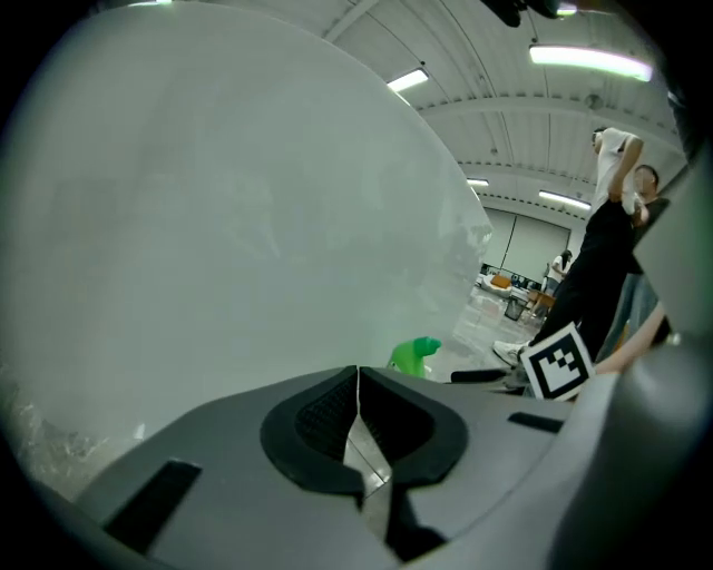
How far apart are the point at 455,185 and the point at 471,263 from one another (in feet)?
1.189

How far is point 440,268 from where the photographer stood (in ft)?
1.294

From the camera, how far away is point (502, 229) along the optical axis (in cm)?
409.0

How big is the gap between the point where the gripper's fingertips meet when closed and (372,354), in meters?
0.267

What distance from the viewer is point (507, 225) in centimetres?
397.8

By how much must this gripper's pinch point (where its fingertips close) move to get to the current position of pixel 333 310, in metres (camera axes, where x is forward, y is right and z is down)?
(0.128, -0.040, -0.017)

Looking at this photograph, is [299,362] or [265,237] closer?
[265,237]

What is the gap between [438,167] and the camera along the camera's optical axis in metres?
0.251

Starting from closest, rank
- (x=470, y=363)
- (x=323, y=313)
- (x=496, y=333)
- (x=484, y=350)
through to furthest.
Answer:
(x=323, y=313) < (x=470, y=363) < (x=484, y=350) < (x=496, y=333)

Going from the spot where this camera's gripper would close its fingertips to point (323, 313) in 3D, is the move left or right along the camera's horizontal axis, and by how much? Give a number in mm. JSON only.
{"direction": "left", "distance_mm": 52}

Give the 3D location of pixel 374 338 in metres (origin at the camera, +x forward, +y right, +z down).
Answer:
(0.335, 0.039, 0.112)

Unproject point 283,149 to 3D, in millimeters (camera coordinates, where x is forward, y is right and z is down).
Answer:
(124, -66, -124)

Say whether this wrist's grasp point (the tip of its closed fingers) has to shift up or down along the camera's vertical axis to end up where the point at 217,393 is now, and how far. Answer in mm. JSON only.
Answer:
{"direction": "down", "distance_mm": 100}

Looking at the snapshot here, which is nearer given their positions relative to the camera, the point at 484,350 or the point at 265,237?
the point at 265,237

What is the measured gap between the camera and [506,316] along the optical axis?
1687mm

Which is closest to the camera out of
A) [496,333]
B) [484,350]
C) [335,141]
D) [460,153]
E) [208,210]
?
[208,210]

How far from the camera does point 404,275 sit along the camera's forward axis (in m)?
0.309

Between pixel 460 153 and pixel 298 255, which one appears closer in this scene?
pixel 298 255

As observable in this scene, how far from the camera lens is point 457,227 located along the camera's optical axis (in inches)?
14.76

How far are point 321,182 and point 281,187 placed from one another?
4.2 centimetres

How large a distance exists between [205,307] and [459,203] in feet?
1.628

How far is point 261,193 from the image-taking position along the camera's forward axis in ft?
0.428

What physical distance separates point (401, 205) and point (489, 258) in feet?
19.554

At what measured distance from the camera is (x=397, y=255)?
0.896 ft

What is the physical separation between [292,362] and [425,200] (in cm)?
33.9

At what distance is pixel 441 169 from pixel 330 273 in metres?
0.282

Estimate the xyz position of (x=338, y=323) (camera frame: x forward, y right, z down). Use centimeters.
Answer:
(25.3, -2.7, 6.0)
